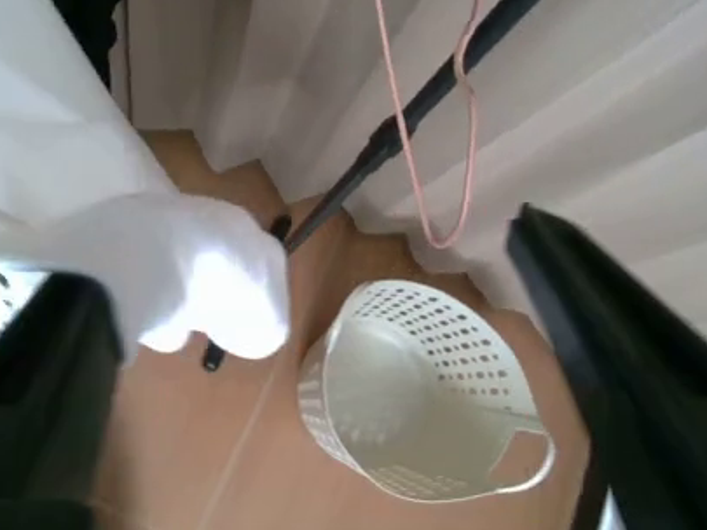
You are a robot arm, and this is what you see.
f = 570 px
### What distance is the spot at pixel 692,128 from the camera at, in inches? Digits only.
29.8

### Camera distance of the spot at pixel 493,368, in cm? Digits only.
123.5

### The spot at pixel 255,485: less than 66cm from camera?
No.

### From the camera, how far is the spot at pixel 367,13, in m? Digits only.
0.773

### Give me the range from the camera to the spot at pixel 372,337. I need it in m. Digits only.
1.396

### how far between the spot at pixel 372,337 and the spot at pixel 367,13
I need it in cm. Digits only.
81.1

